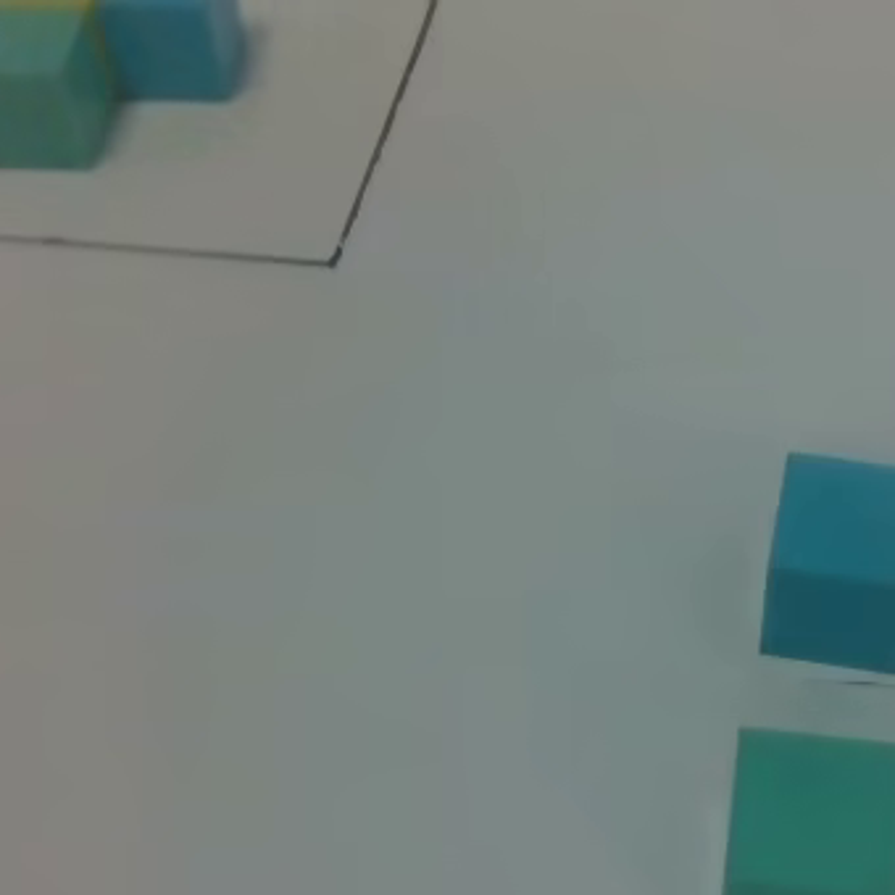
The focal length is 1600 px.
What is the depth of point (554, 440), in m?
0.491
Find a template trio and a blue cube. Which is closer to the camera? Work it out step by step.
Template trio: pixel (40, 93), depth ≈ 54.7 cm
Blue cube: pixel (848, 556), depth ≈ 41.2 cm
Compare the depths: 41.2 < 54.7
Closer to the camera: blue cube
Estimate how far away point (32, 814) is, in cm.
40.8
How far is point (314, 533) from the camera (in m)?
0.467
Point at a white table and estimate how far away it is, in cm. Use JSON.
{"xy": [430, 662], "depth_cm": 43.9}
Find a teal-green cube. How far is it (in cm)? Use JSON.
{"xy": [819, 851], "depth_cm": 36.0}
